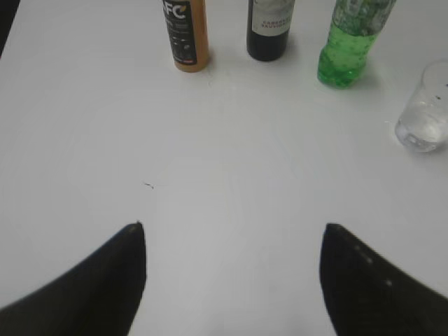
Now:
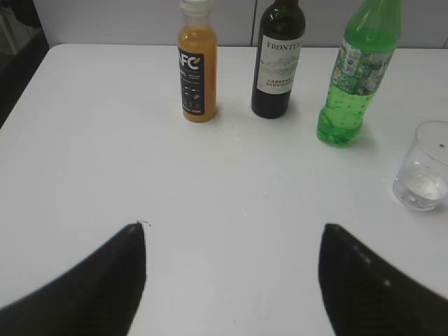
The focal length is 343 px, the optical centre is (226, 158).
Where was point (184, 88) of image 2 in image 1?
[172, 38]
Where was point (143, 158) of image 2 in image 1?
[139, 118]
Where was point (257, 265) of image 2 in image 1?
[261, 221]
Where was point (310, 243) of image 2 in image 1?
[311, 195]
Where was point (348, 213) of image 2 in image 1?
[349, 160]
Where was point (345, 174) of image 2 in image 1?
[347, 119]
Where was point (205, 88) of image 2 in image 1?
[195, 37]
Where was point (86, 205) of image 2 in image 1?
[89, 173]
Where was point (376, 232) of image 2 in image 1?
[377, 178]
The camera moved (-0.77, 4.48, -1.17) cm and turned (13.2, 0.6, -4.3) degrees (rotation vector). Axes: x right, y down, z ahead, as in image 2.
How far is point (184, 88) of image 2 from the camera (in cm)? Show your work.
In image 1: (172, 38)
Lens distortion: small
Corrected for the turn = (172, 38) rotated by (-13.2, -0.6, 4.3) degrees = (177, 118)
Disparity in y = 118 − 88 = 30 px
Pixels from centre = 118 − 158 = -40 px
Depth = (focal length × move down − pixels from centre × move ahead) / disparity = (343 × 4.48 − (-40) × (-1.17)) / 30 = (1536.64 − 46.8) / 30 = 1489.84 / 30 = 49.7 cm
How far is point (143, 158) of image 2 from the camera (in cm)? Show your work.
In image 1: (139, 118)
Lens distortion: small
Corrected for the turn = (139, 118) rotated by (-13.2, -0.6, 4.3) degrees = (136, 191)
Disparity in y = 191 − 158 = 33 px
Pixels from centre = 191 − 158 = 33 px
Depth = (focal length × move down − pixels from centre × move ahead) / disparity = (343 × 4.48 − 33 × (-1.17)) / 33 = (1536.64 − (-38.61)) / 33 = 1575.25 / 33 = 47.7 cm
